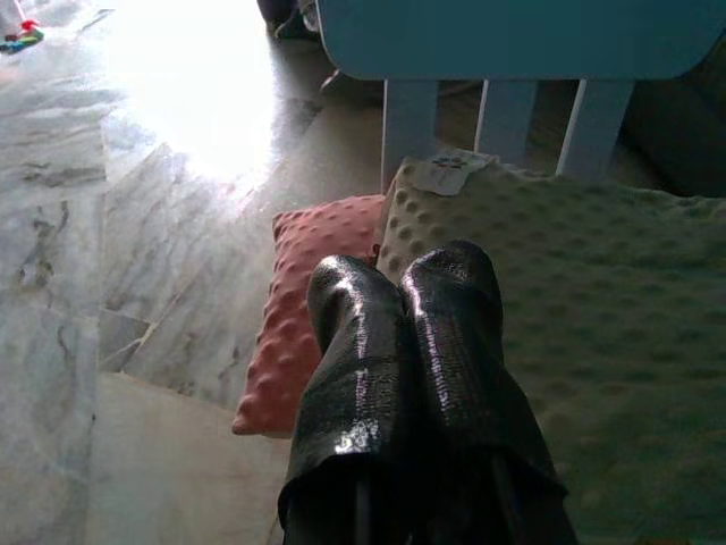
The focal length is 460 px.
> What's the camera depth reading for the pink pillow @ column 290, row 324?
Approximately 13.5 in.
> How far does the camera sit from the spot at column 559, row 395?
Approximately 9.8 in.
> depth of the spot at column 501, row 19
Approximately 14.3 in.
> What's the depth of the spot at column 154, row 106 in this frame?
Approximately 45.8 in.
